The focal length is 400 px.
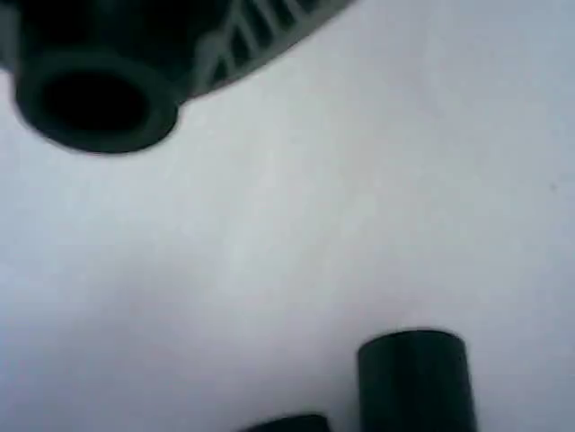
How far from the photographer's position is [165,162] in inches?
6.75

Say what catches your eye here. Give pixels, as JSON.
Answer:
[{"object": "sleeve", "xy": [94, 103]}]

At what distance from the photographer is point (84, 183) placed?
178 mm

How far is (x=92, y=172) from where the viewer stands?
175 millimetres
